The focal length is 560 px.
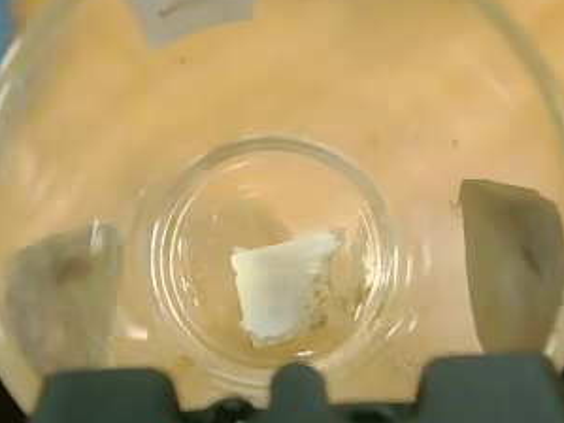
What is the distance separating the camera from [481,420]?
0.050 m

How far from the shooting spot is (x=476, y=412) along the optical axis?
5.1 centimetres

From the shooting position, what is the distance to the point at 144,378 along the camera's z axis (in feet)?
0.184

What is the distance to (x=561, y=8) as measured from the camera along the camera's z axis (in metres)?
0.207
